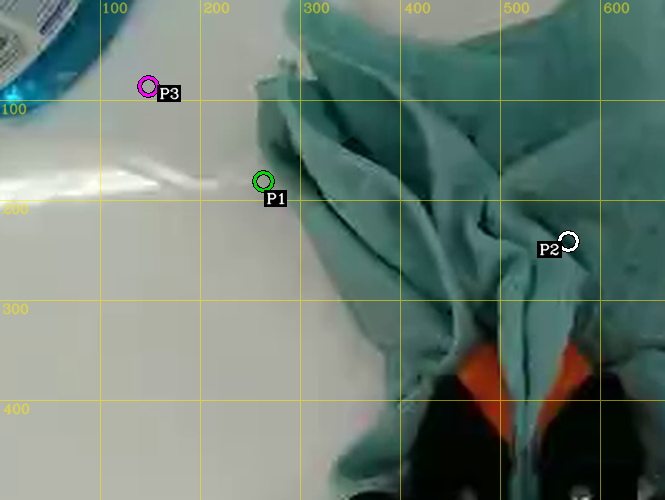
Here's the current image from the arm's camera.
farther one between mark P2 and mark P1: mark P1
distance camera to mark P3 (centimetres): 27
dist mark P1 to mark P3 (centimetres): 6
